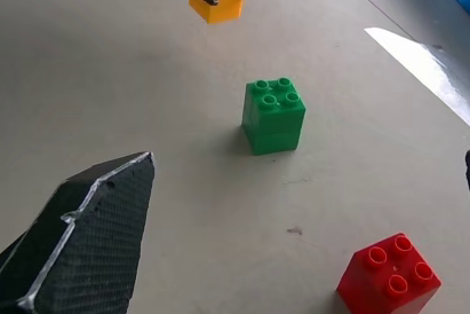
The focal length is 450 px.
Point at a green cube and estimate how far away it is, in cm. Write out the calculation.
Position in the image: (273, 114)
Opposite edges: (268, 80), (278, 150)
Apparent span = √((278 − 268)² + (150 − 80)²) = 71 px
Real span ≈ 4.6 cm
Depth = focal length × real span / apparent span = 450 × 4.6 / 71 = 29.2 cm
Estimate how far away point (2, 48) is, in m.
0.336
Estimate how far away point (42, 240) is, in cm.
6.5
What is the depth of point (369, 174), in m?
0.292
